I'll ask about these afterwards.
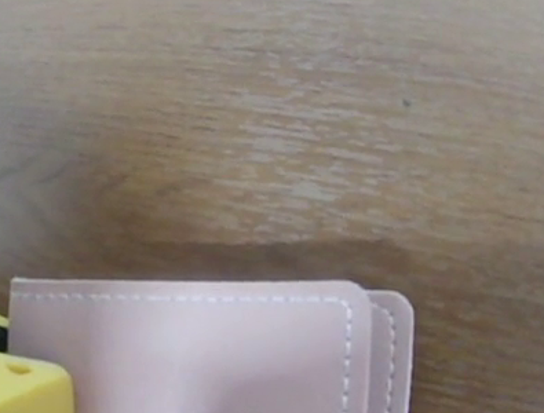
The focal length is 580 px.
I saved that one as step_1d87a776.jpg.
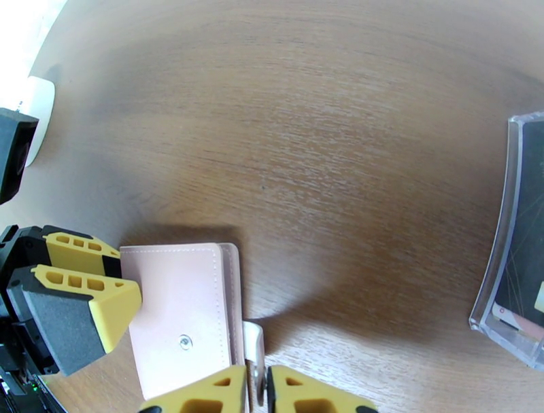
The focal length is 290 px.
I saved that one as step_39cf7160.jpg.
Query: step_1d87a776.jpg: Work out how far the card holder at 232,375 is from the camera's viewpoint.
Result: Around 91mm.
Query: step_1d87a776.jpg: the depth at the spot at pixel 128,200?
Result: Around 111mm.
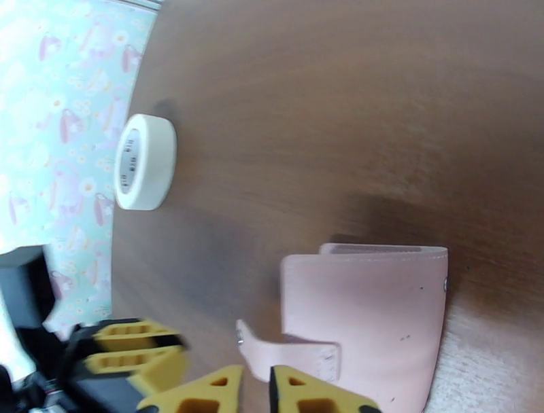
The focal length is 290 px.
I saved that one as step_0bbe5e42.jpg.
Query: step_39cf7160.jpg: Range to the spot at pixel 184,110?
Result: Around 159mm.
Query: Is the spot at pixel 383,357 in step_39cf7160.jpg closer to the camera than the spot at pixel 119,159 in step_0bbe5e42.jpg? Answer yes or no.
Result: Yes.
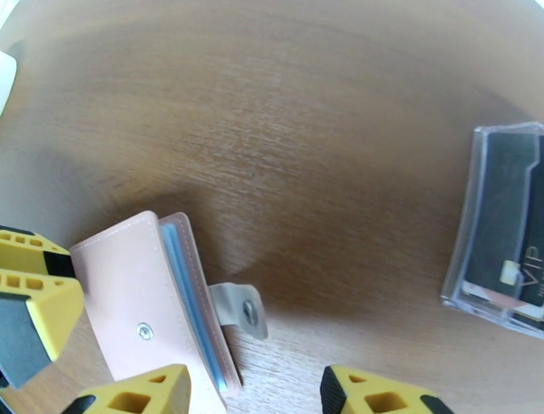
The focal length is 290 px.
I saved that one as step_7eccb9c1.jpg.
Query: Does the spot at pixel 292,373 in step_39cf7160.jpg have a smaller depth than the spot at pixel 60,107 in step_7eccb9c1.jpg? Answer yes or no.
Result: Yes.
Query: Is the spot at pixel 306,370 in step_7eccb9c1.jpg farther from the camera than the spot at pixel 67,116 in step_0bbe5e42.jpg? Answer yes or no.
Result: No.
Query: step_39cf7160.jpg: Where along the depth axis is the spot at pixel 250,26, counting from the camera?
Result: Around 143mm.
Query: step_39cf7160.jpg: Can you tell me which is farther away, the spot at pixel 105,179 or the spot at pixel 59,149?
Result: The spot at pixel 59,149.
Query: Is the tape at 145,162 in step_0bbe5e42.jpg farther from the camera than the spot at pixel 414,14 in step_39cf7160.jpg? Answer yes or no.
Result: Yes.
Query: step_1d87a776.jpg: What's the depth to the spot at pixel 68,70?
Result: Around 119mm.
